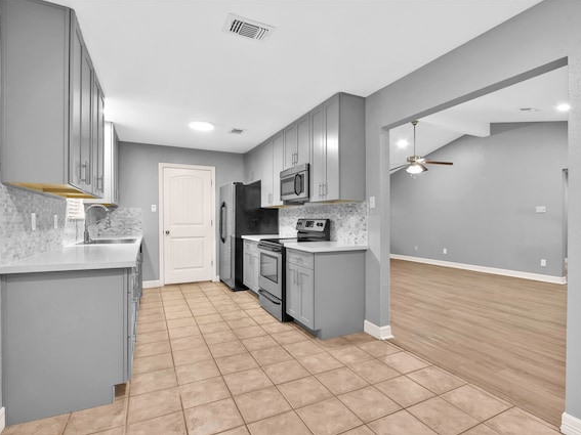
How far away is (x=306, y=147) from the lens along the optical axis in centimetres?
377

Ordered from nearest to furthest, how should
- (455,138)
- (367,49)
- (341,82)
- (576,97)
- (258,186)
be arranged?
1. (576,97)
2. (367,49)
3. (341,82)
4. (258,186)
5. (455,138)

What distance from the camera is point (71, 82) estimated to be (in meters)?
2.01

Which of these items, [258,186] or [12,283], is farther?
[258,186]

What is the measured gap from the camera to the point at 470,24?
2.01 meters

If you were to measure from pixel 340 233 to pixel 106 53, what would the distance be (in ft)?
9.07

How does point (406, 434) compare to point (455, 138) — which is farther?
point (455, 138)

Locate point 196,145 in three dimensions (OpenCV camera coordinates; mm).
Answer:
(-1611, -1236, 5580)

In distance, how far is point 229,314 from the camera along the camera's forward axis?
3.86 m

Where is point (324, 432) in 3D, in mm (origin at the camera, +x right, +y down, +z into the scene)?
(186, 1162, 1718)

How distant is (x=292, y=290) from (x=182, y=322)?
129 cm

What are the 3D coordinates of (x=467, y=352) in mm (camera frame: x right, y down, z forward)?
(1547, 1177, 2708)

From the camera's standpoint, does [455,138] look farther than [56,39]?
Yes

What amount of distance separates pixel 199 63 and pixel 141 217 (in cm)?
347

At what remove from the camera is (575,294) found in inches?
63.7

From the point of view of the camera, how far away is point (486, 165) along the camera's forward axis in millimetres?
6470

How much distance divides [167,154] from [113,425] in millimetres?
4520

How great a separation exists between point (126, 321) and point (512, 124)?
23.2ft

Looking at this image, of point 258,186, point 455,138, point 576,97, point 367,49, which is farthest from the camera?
point 455,138

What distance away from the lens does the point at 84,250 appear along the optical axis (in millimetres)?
2843

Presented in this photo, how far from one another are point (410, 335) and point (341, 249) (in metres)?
1.11

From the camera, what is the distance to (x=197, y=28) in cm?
217

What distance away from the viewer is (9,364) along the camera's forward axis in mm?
1843
